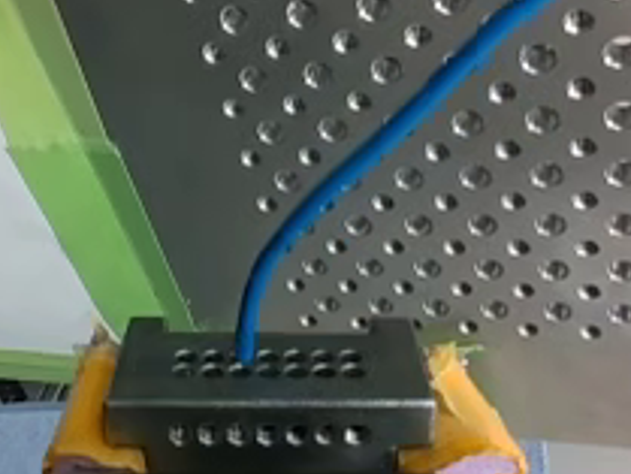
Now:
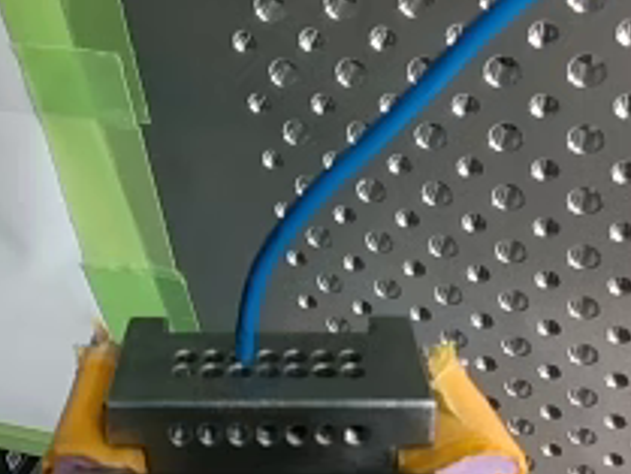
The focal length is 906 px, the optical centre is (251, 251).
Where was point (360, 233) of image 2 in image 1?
[298, 66]
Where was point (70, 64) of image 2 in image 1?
out of view
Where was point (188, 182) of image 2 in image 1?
[105, 32]
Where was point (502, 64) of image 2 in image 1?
out of view
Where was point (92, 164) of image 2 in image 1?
out of view
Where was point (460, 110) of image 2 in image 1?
out of view
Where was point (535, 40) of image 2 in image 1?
out of view
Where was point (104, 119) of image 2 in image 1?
out of view
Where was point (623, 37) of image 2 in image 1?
out of view
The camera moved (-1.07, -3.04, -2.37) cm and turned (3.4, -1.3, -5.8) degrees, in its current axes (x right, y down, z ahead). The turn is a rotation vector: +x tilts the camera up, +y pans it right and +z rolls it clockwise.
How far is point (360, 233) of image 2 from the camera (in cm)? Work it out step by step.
Same point in image 1: (298, 66)
Lens distortion: small
Corrected for the turn = (298, 66) rotated by (-3.4, 1.3, 5.8) degrees = (334, 128)
Shift in y = 128 - 233 = -105 px
Pixels from centre = 128 - 251 = -123 px
Depth = (focal length * move down - pixels from centre * move ahead) / shift = (906 * (-3.04) - (-123) * (-2.37)) / (-105) = (-2754.24 - 291.51) / (-105) = -3045.75 / (-105) = 29.0 cm
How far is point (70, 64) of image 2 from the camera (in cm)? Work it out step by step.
Same point in image 1: out of view, so can't triangulate
Depth by eye ≈ 28.7 cm
